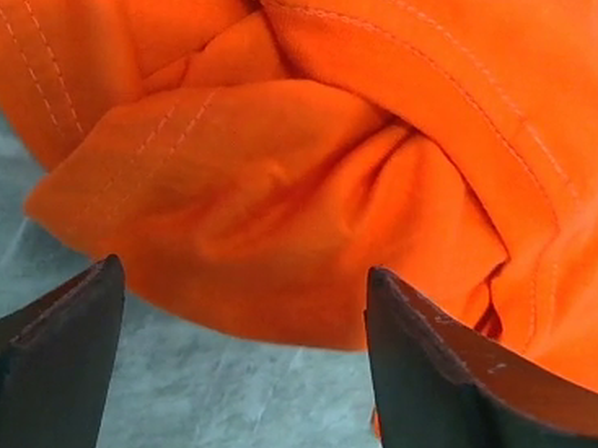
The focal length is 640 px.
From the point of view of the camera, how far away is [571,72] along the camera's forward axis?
187mm

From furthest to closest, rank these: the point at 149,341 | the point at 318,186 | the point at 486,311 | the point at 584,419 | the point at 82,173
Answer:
the point at 486,311 > the point at 149,341 > the point at 318,186 > the point at 82,173 > the point at 584,419

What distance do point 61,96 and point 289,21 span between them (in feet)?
0.19

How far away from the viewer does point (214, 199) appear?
6.16 inches

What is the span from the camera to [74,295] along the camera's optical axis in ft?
0.38

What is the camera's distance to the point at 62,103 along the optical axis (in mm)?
151

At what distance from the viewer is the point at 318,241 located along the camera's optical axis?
16.3 cm

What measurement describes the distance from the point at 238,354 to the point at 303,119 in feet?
0.29

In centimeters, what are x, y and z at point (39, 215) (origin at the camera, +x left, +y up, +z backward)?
(6.2, 0.2, -15.0)

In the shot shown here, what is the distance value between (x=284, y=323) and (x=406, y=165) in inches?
2.13

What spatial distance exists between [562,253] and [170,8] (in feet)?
0.49

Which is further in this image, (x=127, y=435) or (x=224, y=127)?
(x=127, y=435)

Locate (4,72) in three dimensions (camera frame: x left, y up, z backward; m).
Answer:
(0.069, 0.035, -0.144)

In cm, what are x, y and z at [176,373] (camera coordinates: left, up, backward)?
(3.8, -4.7, -19.9)

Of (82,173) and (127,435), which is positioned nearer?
(82,173)

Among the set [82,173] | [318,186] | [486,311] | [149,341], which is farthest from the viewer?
[486,311]

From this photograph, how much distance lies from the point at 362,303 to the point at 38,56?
104 mm

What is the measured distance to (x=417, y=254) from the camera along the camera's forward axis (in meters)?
0.18

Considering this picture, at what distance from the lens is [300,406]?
23.2 centimetres

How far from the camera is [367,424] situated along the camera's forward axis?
25.5 centimetres

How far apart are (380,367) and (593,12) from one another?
129 millimetres

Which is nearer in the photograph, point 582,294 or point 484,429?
point 484,429

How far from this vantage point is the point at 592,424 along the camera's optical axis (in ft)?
0.21
